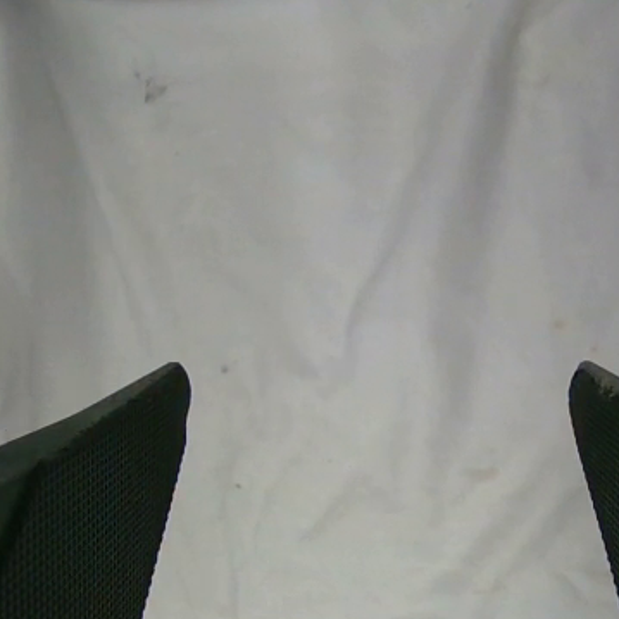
Input: Is the shirt at (443, 190) less than 10 inches away from the gripper tips or not? True or false?
Output: True.
